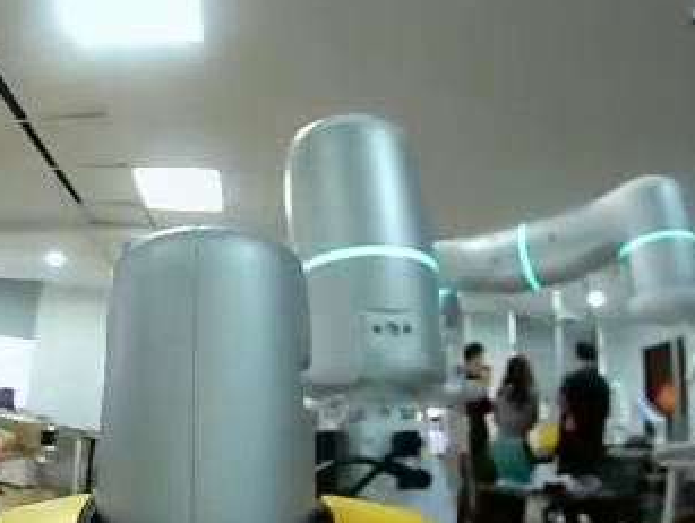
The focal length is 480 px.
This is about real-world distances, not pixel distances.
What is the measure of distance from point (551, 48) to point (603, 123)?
31.80 inches

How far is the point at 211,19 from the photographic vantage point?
75.48 inches

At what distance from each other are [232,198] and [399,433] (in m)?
3.46

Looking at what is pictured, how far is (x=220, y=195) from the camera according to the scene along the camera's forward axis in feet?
11.48

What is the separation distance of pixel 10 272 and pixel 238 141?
11.842ft

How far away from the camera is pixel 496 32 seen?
81.09 inches

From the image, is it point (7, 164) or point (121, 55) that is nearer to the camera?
point (121, 55)

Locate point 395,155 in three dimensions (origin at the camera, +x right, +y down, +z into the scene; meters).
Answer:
(0.035, -0.073, 0.326)

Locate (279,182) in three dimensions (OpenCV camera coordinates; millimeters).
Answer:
(-467, -562, 3350)

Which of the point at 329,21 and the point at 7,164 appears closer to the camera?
the point at 329,21

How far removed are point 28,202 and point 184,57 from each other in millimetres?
2193

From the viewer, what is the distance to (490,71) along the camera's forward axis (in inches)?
91.51

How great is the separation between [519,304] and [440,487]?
4.98 meters

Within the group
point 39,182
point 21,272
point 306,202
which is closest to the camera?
point 306,202

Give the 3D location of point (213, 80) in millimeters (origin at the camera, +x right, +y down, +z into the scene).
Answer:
(-650, -959, 2315)

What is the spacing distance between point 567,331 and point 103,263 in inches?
192.95

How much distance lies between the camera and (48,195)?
320.6 cm

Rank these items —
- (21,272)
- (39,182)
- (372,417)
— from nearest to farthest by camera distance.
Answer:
(372,417) < (39,182) < (21,272)

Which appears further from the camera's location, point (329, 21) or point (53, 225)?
point (53, 225)

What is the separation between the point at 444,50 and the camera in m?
2.19

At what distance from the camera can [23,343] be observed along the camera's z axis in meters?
4.39

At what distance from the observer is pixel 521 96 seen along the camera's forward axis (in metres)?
2.49

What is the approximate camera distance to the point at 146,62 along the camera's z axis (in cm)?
209.9
